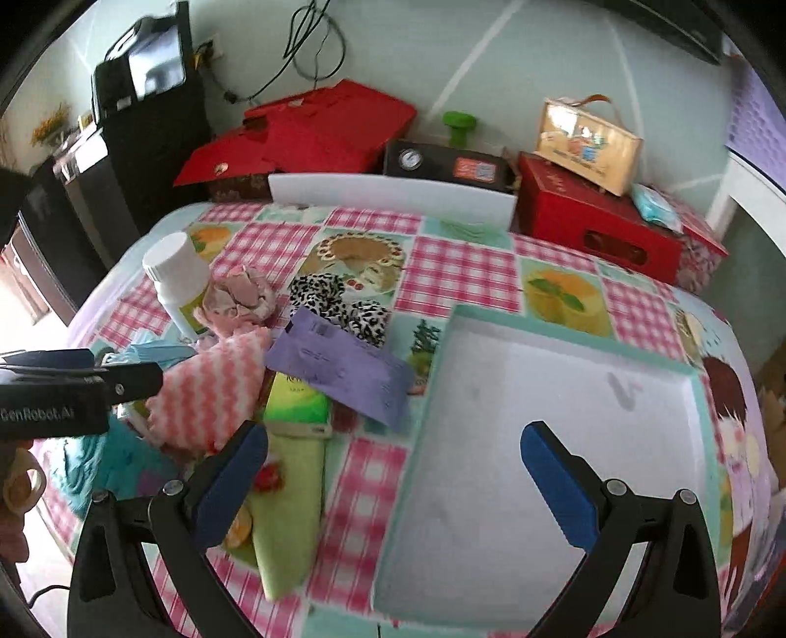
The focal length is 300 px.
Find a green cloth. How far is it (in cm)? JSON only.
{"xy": [285, 535], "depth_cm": 14.4}
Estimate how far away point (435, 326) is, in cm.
26.3
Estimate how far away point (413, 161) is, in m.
0.370
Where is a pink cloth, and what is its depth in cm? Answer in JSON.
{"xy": [209, 393], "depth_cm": 17.6}
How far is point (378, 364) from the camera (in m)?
0.204
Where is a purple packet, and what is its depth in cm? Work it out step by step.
Pixel: (358, 375)
Opposite edges: (280, 334), (406, 397)
Apparent span = sqrt((406 - 280)**2 + (397 - 334)**2) = 141 px
True span ~ 9.5 cm
Depth = focal length * true span / apparent span = 300 * 9.5 / 141 = 20.2 cm
